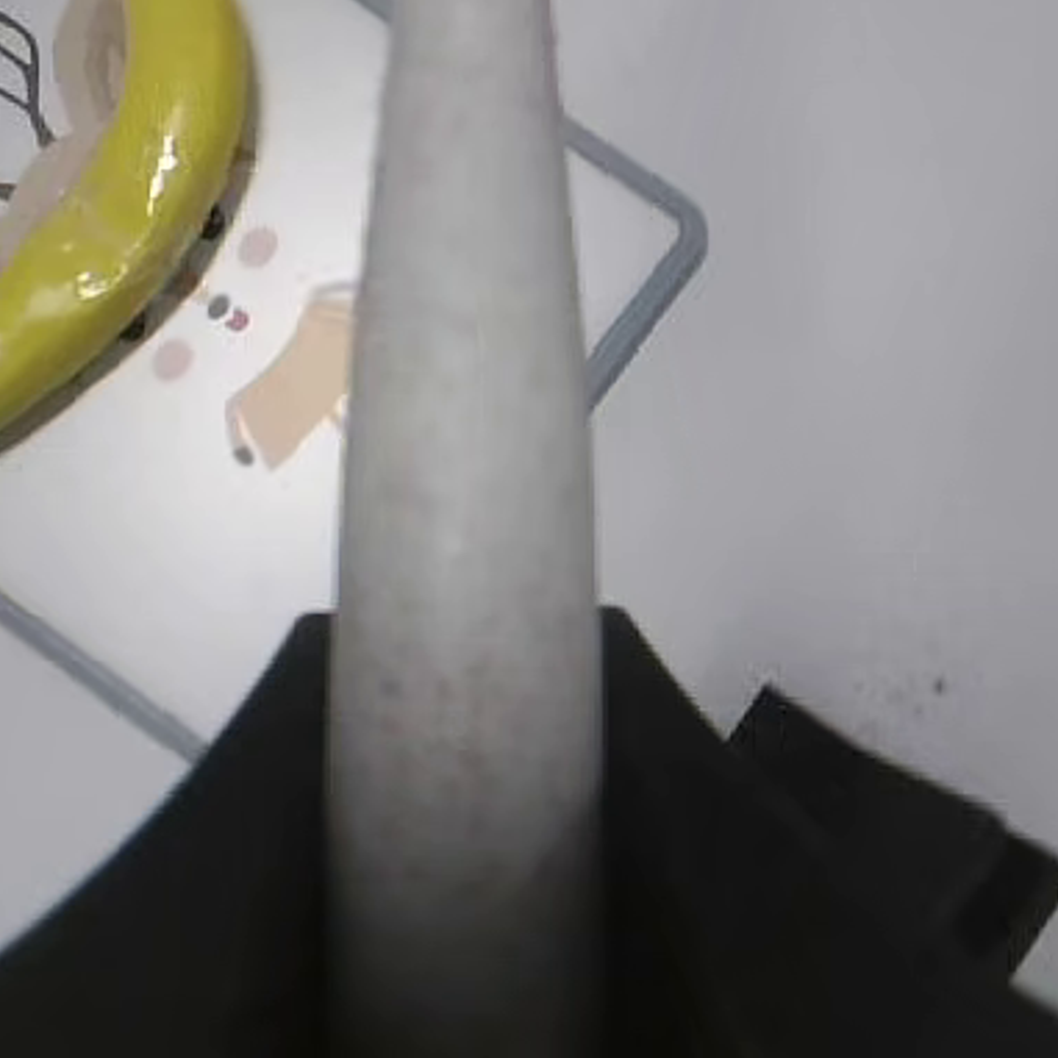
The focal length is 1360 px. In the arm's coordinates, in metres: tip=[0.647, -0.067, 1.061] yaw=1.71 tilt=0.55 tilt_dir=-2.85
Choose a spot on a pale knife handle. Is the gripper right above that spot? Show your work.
Pale knife handle: pixel (467, 373)
Where the gripper would land: (467, 718)
Offset right in the picture ~ 0.003 m
Offset up in the picture ~ 0.026 m
Picture right, in the arm's axes = (cos(yaw), sin(yaw)) = (cos(1.71), sin(1.71)) = (-0.139, 0.990)
Picture up, in the arm's axes = (-sin(yaw), cos(yaw)) = (-0.990, -0.139)
Move = offset right * picture right + offset up * picture up = 0.003 * (-0.139, 0.990) + 0.026 * (-0.990, -0.139) = (-0.026, -0.001) m
New position = tip + move = (0.647, -0.067) + (-0.026, -0.001) = (0.621, -0.068) m
Length of the move = sqrt((-0.026)**2 + (-0.001)**2) = 0.026 m
Lined up (within 0.02 m)? 0.026 >= 0.02, so no
